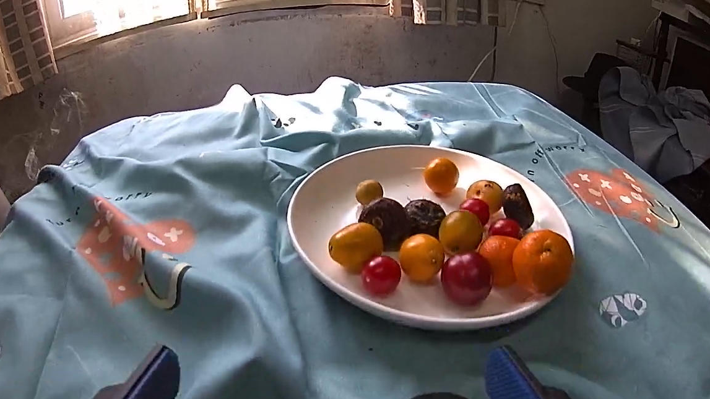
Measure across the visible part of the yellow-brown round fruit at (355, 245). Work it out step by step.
Real size ≈ 3.9 cm
Opposite edges: (336, 261), (375, 229)
Size in the image = √((375 - 336)² + (261 - 229)²) = 50 px
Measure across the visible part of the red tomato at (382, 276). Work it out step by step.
Real size ≈ 2.9 cm
Opposite edges: (361, 276), (400, 276)
Size in the image = 400 - 361 = 39 px
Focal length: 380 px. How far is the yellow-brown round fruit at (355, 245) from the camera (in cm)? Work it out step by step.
Distance = focal length × real size / size in the image = 380 × 3.9 / 50 = 29.6 cm
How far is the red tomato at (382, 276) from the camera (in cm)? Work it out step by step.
Distance = focal length × real size / size in the image = 380 × 2.9 / 39 = 28.3 cm
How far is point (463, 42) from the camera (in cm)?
105.2
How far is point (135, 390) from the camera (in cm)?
8.4
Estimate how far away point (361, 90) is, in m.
0.663
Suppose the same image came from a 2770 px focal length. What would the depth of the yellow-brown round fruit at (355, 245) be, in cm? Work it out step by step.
Distance = focal length × real size / size in the image = 2770 × 3.9 / 50 = 216.1 cm
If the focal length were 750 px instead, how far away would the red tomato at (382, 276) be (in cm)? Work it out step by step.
Distance = focal length × real size / size in the image = 750 × 2.9 / 39 = 55.8 cm
